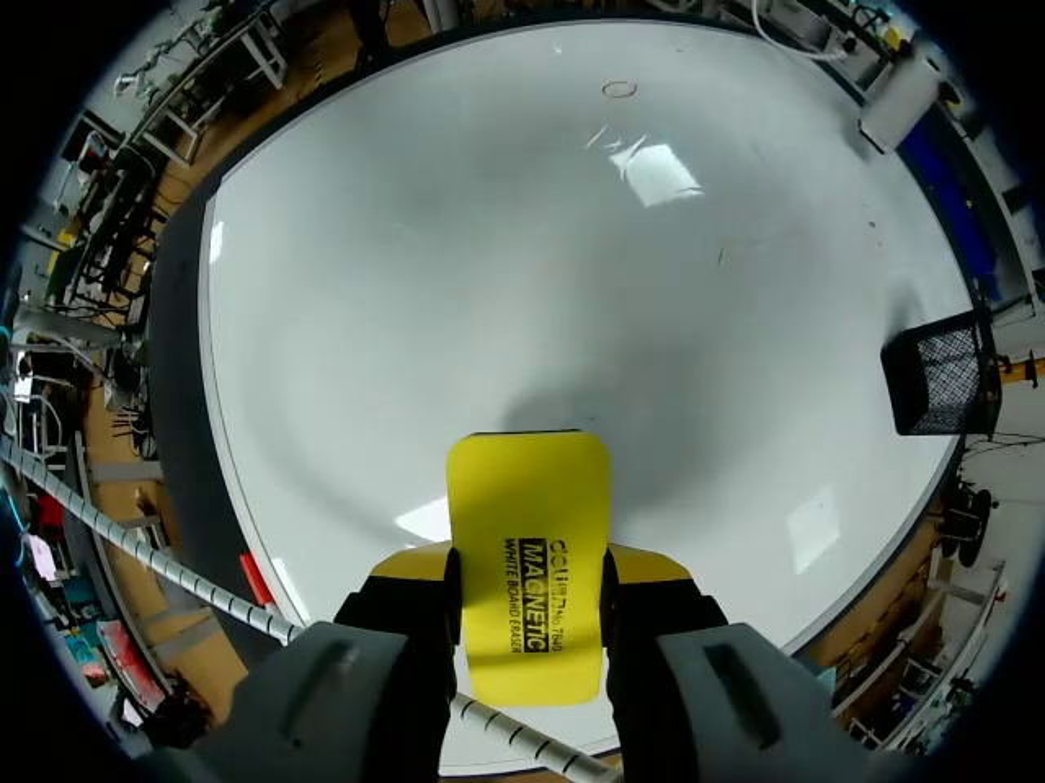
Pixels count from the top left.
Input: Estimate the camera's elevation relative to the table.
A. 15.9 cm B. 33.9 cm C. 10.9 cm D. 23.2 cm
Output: A.
